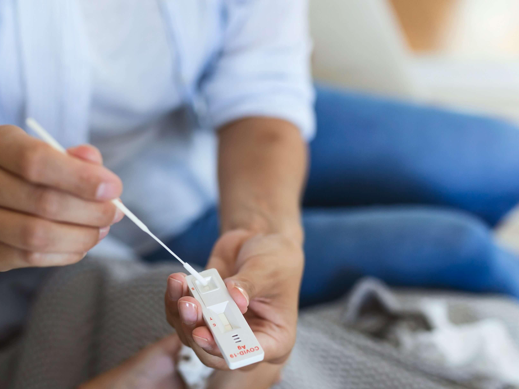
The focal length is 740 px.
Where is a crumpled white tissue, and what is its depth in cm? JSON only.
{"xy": [468, 347], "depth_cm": 62.9}
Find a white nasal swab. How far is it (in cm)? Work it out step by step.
Pixel: (114, 201)
Edges: (27, 119), (204, 283)
Size in the image = √((204 - 27)² + (283 - 119)²) = 241 px
Real size ≈ 13.3 cm
Depth = focal length · real size / size in the image = 740 · 13.3 / 241 = 40.8 cm
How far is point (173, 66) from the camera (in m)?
0.64
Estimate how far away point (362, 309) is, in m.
0.67
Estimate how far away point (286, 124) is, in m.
0.66
